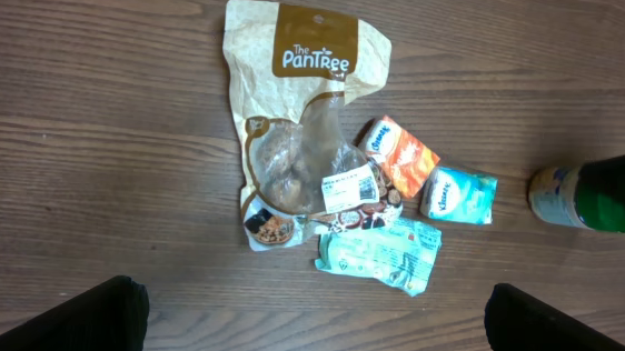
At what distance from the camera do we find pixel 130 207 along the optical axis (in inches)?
12.48

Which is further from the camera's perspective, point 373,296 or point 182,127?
point 373,296

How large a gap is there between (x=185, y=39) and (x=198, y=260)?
0.665 ft

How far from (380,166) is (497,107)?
0.177 meters

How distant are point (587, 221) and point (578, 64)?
21.1cm

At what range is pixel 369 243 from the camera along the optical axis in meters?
0.344

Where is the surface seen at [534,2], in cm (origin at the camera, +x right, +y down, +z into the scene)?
(26.6, -20.7, 42.5)

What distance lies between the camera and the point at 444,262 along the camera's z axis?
39.3cm

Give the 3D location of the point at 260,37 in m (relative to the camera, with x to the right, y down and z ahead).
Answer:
(-0.042, -0.112, 0.290)

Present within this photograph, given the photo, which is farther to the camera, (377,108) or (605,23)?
(605,23)

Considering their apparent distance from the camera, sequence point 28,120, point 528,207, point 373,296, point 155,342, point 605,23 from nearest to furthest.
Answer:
point 28,120, point 155,342, point 373,296, point 528,207, point 605,23

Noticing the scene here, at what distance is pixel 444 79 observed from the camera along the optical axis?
394 millimetres

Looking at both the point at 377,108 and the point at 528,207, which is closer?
the point at 377,108

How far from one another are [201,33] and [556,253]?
0.466 meters

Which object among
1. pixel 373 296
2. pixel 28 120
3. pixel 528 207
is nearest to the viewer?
pixel 28 120

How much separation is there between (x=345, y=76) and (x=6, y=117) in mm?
280

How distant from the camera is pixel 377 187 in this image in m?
0.317

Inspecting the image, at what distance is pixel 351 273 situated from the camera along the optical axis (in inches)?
13.59

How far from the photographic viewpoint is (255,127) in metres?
0.322

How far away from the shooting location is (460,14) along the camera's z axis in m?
0.400

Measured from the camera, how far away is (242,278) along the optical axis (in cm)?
34.1

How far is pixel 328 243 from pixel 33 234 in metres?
0.252

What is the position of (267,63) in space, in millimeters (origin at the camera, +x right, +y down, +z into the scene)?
(-36, -90, 290)
